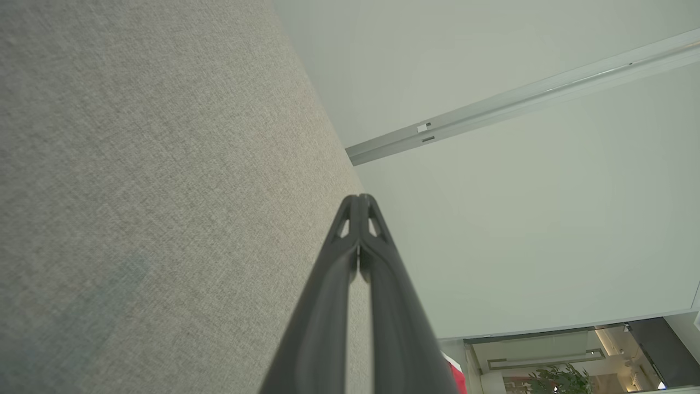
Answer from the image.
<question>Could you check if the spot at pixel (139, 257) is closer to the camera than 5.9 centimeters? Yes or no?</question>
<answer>No.</answer>
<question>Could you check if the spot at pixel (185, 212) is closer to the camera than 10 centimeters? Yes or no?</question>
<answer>No.</answer>
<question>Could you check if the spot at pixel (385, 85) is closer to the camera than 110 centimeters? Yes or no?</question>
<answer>Yes.</answer>
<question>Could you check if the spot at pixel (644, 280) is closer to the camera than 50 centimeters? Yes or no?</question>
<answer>No.</answer>
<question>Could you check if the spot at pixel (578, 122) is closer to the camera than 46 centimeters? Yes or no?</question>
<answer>No.</answer>
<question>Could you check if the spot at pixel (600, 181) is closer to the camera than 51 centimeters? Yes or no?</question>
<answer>No.</answer>
